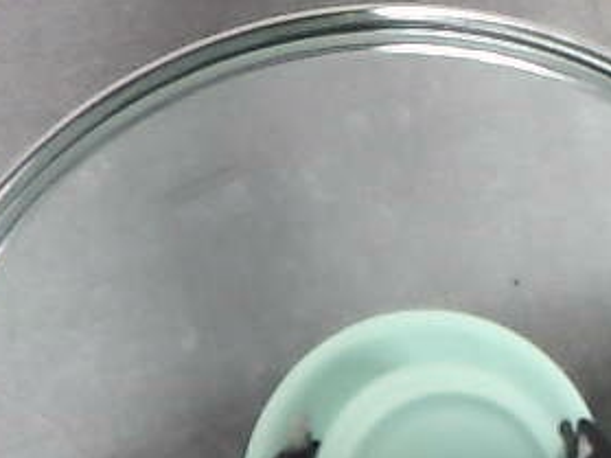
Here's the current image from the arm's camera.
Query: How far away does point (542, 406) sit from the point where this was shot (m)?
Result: 0.112 m
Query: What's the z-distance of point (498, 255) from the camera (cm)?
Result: 37.2 cm
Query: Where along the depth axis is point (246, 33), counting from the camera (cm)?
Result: 16.4 cm
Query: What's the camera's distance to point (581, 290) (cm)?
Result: 36.7 cm
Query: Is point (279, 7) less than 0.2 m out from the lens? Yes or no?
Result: No
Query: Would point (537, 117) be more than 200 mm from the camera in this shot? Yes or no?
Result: Yes
